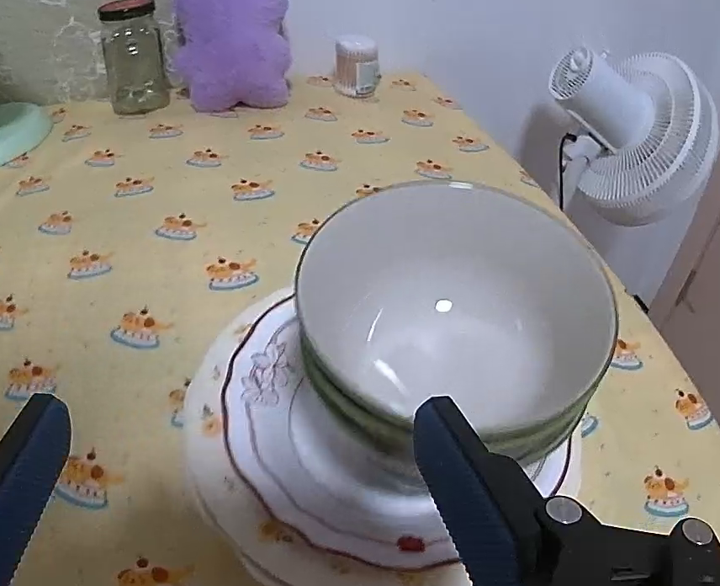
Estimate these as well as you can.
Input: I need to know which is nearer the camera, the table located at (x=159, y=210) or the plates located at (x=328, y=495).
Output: The nearer one is the plates.
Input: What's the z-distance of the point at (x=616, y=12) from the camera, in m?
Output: It's 0.760 m away.
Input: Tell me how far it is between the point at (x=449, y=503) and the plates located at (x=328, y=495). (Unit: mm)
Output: Roughly 143 mm.
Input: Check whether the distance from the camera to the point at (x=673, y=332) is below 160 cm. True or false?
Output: true
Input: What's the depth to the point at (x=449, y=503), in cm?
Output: I'd estimate 9.5 cm.
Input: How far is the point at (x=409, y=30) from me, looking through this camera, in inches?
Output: The depth is 27.4 in.
